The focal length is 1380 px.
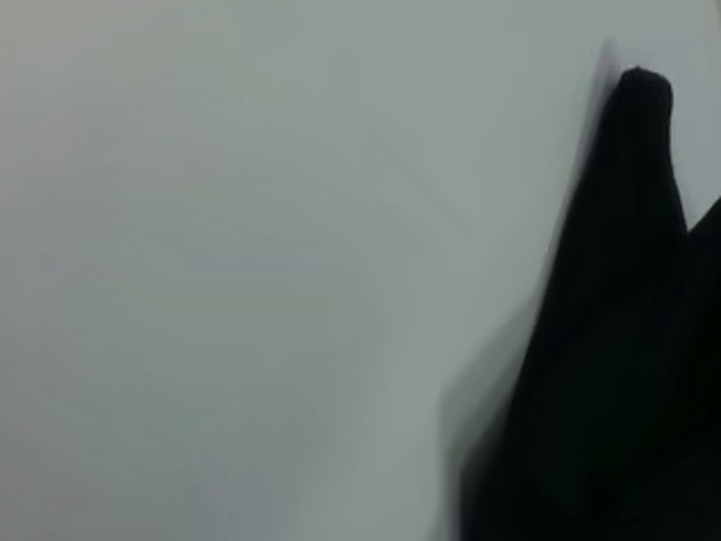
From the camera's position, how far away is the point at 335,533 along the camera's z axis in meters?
0.19

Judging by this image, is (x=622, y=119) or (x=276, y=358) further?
(x=622, y=119)

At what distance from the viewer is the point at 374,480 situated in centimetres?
19.9

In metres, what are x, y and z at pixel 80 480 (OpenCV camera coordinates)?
(-0.029, 0.022, 0.142)

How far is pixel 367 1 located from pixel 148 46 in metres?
0.06

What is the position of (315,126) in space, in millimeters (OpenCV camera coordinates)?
(-6, -20, 194)

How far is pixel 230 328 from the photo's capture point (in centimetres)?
17.0

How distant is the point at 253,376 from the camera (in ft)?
0.57

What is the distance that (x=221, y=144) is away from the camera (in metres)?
0.17

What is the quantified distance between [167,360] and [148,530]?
0.02 meters

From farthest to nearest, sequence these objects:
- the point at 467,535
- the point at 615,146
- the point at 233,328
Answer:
the point at 615,146 → the point at 467,535 → the point at 233,328

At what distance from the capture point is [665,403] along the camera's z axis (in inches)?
11.05

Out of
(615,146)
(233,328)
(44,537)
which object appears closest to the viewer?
(44,537)

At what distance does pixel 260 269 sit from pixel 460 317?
0.06 m

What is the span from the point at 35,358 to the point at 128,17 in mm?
43

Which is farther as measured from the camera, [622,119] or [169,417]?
[622,119]

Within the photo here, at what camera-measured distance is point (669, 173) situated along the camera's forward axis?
313 mm

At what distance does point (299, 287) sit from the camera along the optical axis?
0.18 metres

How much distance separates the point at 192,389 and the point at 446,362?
0.07 meters

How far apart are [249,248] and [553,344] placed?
4.20 inches

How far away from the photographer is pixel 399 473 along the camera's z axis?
20.6 centimetres

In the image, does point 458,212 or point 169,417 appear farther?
point 458,212

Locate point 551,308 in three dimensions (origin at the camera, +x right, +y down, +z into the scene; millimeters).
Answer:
(37, 7, 270)
